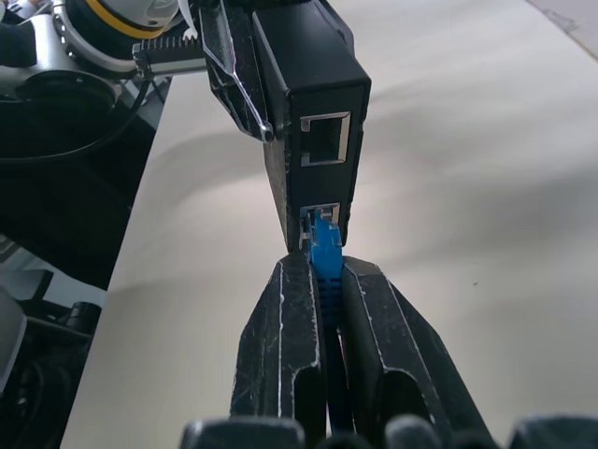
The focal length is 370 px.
sensor-to-spot at [434, 181] distance ... 239 mm
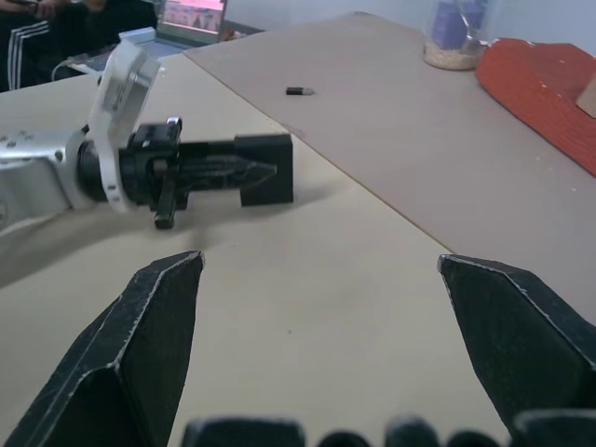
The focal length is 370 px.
sensor-to-spot at [385, 245] distance ... 279 mm
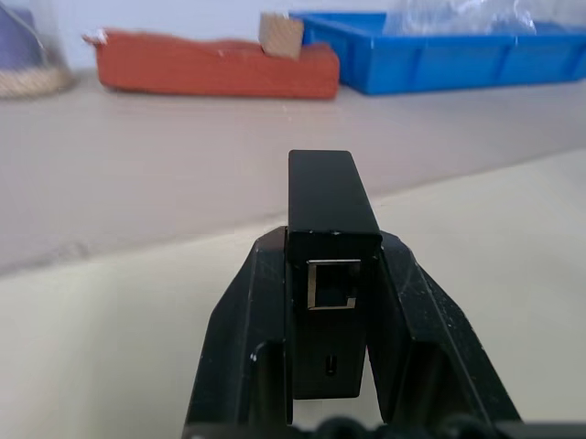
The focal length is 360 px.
sensor-to-small black box seen at [322, 211] distance ... 79 mm
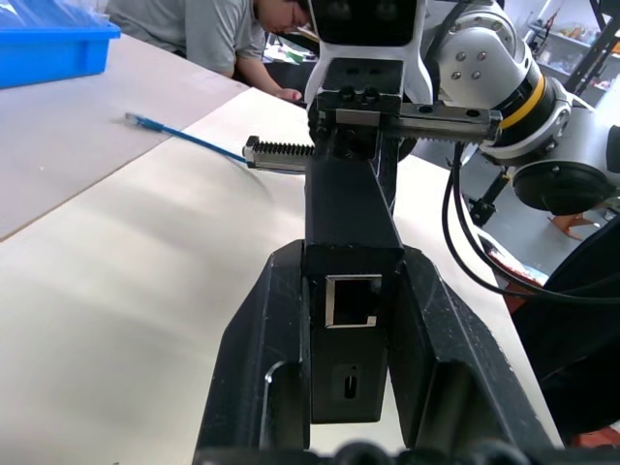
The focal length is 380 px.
sensor-to-table seen at [184, 199] distance ... 341 mm
